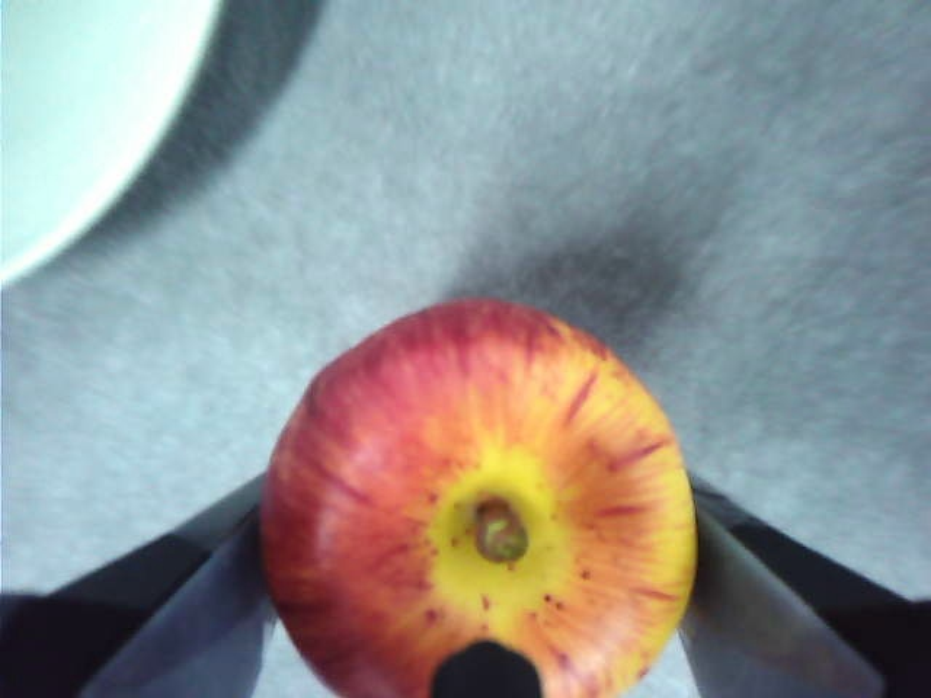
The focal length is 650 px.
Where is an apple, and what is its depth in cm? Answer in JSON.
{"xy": [476, 483], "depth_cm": 8.7}
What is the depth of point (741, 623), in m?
0.094
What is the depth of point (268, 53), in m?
0.153
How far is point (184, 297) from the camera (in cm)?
16.6
